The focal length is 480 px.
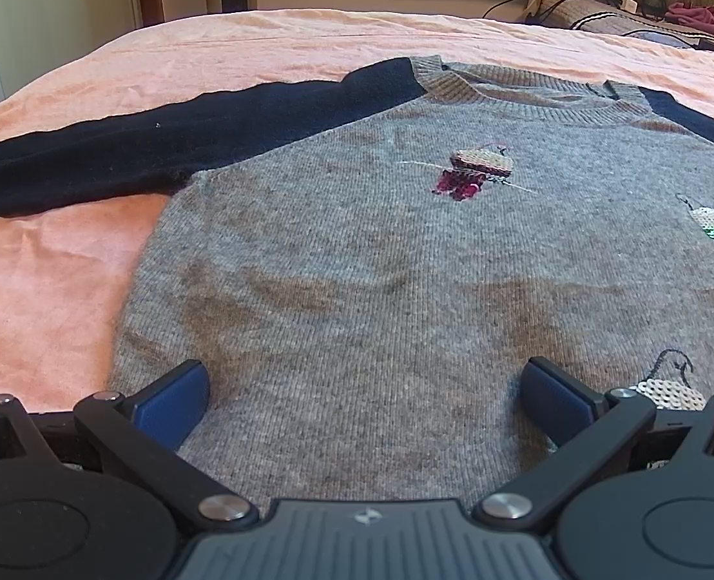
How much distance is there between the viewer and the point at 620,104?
0.32 meters

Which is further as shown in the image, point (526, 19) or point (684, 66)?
point (526, 19)

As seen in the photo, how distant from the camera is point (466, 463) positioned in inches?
4.82

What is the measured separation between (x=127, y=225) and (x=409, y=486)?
0.17m

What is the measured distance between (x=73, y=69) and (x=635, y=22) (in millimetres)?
1087

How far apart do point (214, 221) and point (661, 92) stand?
0.39m

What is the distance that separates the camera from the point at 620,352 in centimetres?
14.7

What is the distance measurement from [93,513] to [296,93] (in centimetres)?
29.2

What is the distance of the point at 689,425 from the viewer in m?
0.08

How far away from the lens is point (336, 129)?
27.2 centimetres

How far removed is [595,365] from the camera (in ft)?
0.47

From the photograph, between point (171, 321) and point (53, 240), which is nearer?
point (171, 321)

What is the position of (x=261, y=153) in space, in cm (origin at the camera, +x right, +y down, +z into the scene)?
(-5.1, -7.3, 24.8)

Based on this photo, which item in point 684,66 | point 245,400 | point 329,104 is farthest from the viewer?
point 684,66

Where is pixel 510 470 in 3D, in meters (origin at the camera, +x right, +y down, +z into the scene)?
(0.041, 0.049, 0.120)

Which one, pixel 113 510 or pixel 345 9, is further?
pixel 345 9

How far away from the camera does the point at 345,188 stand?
222 mm

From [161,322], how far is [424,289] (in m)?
0.09

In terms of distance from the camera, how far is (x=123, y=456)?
2.85 inches

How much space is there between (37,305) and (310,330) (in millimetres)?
116

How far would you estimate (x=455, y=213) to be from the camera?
208 mm

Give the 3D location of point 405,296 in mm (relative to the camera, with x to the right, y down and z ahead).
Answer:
(17, 2, 169)

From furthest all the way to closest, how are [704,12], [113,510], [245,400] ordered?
[704,12]
[245,400]
[113,510]
